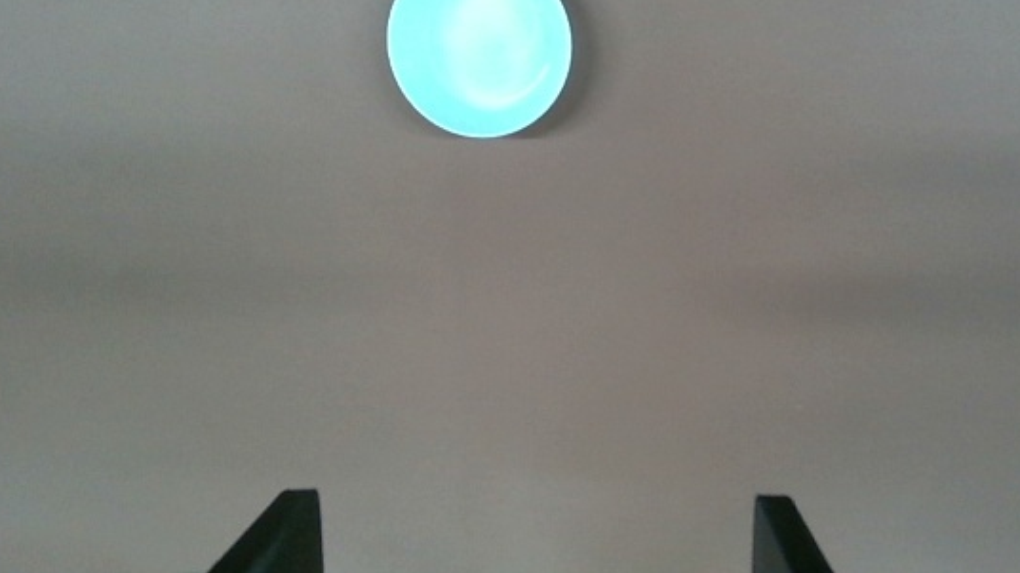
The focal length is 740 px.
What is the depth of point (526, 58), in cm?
51.7
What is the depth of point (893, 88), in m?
0.512
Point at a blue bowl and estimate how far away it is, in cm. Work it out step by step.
Location: (480, 29)
Edges: (387, 41), (569, 41)
Size in the image = 569 - 387 = 182 px
Real size: about 11.9 cm
Depth = focal length * real size / size in the image = 740 * 11.9 / 182 = 48.4 cm
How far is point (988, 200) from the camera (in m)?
0.532
